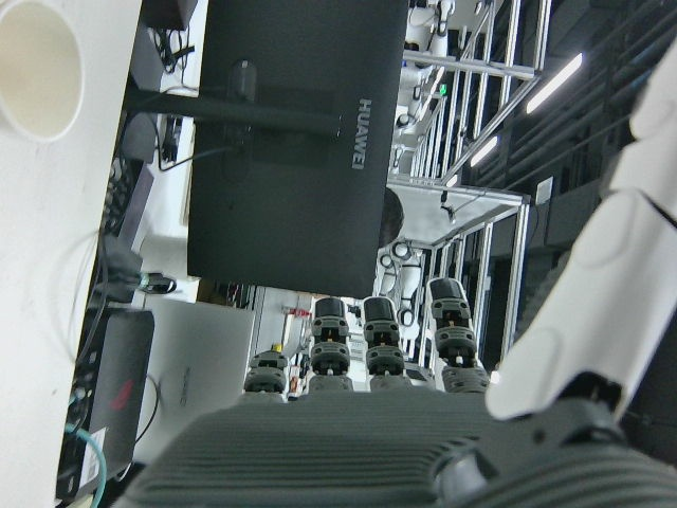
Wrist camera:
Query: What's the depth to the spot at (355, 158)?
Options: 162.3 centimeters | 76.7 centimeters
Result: 76.7 centimeters
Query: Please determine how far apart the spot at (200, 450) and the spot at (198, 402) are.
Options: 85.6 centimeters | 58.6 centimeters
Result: 85.6 centimeters
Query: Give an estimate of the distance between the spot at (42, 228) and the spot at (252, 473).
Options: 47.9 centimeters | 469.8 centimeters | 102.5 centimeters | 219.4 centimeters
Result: 47.9 centimeters
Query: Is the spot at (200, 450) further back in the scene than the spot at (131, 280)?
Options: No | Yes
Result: No
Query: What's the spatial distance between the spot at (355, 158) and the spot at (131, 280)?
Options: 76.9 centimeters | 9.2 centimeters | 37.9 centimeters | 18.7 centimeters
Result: 37.9 centimeters
